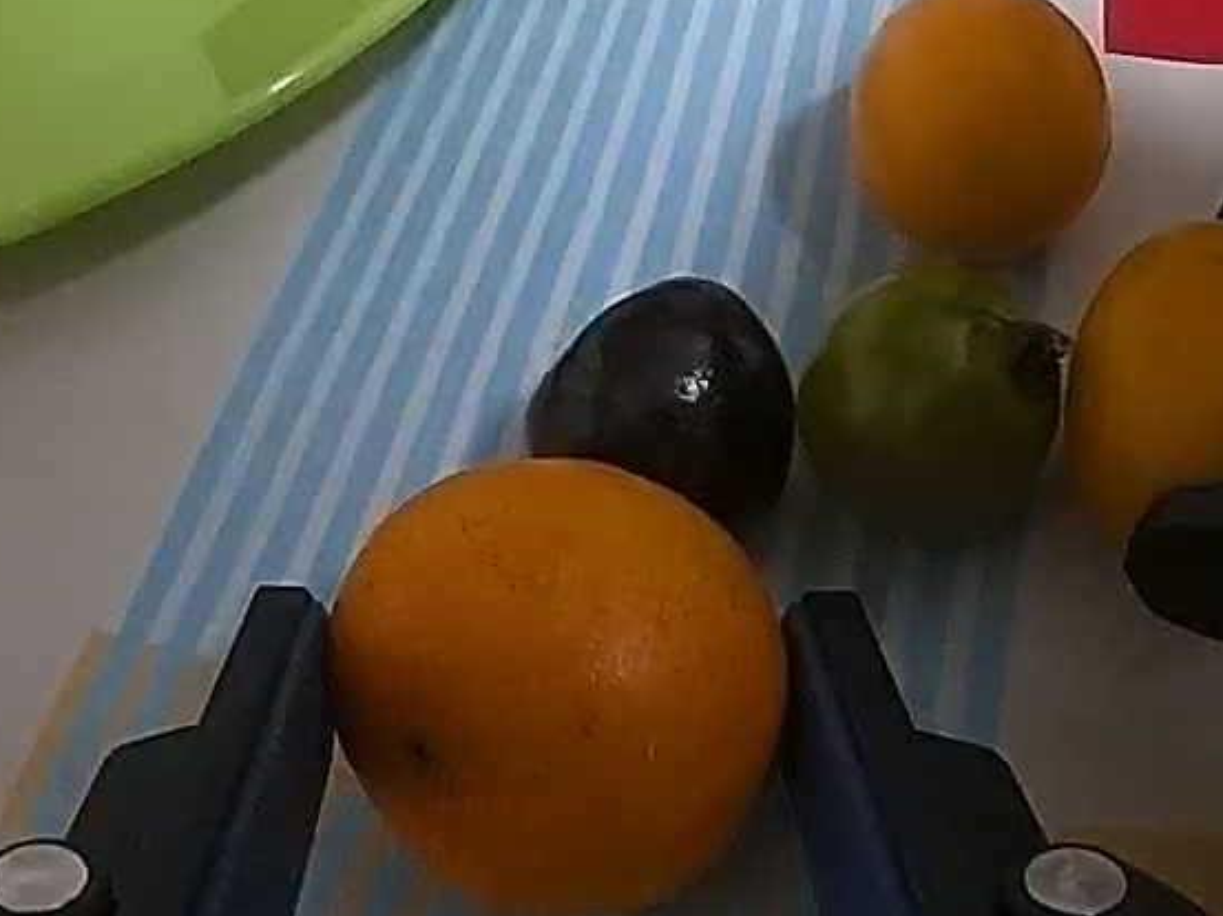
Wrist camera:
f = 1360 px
Prompt: Locate a dark plum and estimate the distance from the camera (centimeters). It may not be in the frame, in which case answer "unknown".
Response: [671, 397], 13.0 centimeters

Prompt: Where in the image can you see a green plate? It may not be in the frame, in which case answer "unknown".
Response: [40, 87]

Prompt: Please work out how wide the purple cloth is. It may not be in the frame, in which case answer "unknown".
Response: unknown

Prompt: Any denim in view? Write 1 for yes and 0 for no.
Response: 0

Prompt: camera to the green fruit distance pls
It may not be in the frame, in which case answer "unknown".
Response: 12.5 centimeters.

